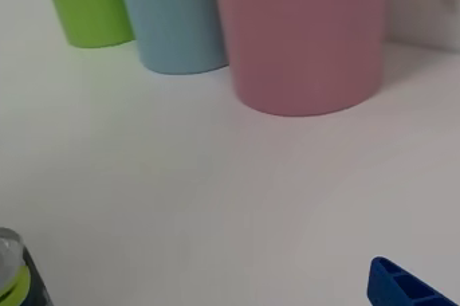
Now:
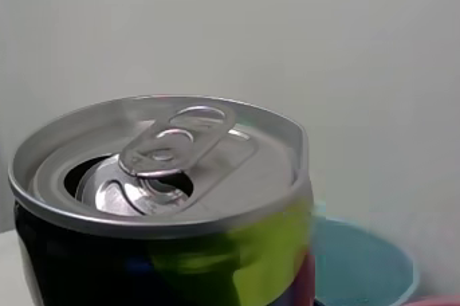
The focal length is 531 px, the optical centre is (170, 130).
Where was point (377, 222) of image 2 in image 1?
out of view
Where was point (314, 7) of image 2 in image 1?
out of view
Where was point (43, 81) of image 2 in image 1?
out of view
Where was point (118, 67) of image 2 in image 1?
out of view
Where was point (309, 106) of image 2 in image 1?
out of view
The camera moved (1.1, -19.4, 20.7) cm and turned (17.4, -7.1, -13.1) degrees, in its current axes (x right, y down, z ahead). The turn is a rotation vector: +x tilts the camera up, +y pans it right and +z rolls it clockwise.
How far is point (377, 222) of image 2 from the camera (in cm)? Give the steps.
Same point in image 1: out of view, so can't triangulate
Estimated depth: about 44.5 cm
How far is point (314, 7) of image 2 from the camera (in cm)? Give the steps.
Same point in image 1: out of view, so can't triangulate
Estimated depth: about 46.4 cm
